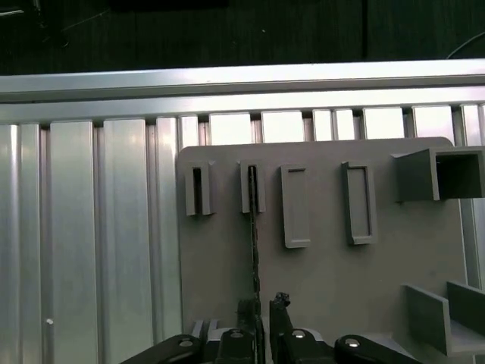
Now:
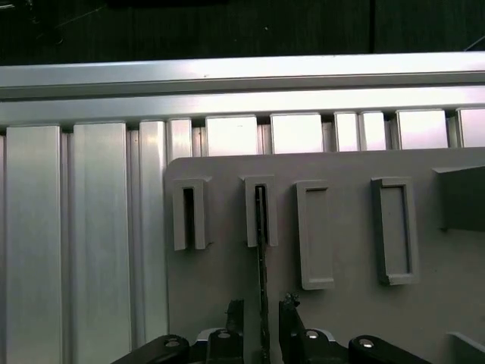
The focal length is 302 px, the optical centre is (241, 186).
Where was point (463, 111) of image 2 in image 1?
[417, 109]
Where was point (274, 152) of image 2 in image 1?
[264, 141]
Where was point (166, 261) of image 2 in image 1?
[178, 228]
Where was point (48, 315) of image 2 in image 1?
[85, 271]
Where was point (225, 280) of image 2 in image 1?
[225, 243]
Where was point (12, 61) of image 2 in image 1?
[20, 63]
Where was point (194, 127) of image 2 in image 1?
[200, 122]
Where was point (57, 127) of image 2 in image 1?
[90, 123]
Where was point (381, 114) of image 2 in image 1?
[350, 111]
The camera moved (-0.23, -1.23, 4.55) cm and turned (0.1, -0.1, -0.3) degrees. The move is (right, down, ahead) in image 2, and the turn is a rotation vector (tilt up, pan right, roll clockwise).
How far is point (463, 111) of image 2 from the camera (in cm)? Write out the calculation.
Match in image 1: (417, 109)
Lens distortion: small
Corrected for the turn = (417, 109) rotated by (-0.1, 0.1, 0.3) degrees = (418, 110)
Parallax in x = 418 - 463 = -45 px
Pixels from centre = 418 - 241 = 177 px
Depth = (focal length * move right - pixels from centre * move ahead) / parallax = (302 * (-0.23) - 177 * 4.55) / (-45) = (-69.46 - 805.35) / (-45) = -874.81 / (-45) = 19.4 cm
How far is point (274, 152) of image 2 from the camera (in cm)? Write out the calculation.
Match in image 1: (264, 141)
Lens distortion: small
Corrected for the turn = (264, 141) rotated by (-0.1, 0.1, 0.3) degrees = (265, 142)
Parallax in y = 142 - 152 = -10 px
Pixels from centre = 142 - 186 = -44 px
Depth = (focal length * move down - pixels from centre * move ahead) / parallax = (302 * (-1.23) - (-44) * 4.55) / (-10) = (-371.46 - (-200.2)) / (-10) = -171.26 / (-10) = 17.1 cm
